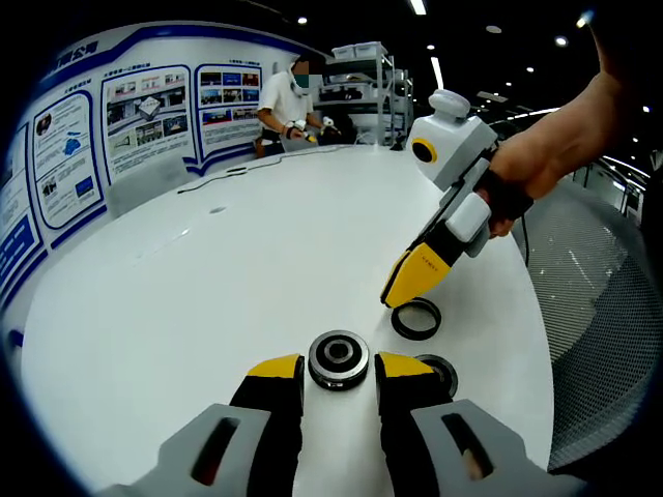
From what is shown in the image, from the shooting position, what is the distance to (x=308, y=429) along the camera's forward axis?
10.7cm

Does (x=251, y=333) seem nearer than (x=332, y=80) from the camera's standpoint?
Yes

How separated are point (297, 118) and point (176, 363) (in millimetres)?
1634

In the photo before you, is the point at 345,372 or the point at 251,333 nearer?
the point at 345,372

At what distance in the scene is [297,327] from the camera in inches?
7.13

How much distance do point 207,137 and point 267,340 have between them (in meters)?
2.395

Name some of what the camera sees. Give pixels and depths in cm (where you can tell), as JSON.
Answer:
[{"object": "ring", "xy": [416, 318]}, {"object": "person", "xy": [285, 98], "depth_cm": 121.1}]

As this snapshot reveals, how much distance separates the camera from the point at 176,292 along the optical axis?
0.216m

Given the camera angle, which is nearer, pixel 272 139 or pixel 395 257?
pixel 395 257

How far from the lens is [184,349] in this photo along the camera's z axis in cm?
15.1

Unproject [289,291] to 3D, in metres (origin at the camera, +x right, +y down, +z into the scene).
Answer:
(-0.048, 0.039, 0.221)

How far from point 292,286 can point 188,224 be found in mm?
334

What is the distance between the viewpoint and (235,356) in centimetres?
15.3

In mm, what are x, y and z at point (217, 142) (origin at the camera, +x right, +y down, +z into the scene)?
(-1269, -1192, 1878)

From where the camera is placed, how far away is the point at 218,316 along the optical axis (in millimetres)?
189

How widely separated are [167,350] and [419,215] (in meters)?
0.418

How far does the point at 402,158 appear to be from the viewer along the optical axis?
38.48 inches

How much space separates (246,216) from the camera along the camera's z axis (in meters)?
0.397
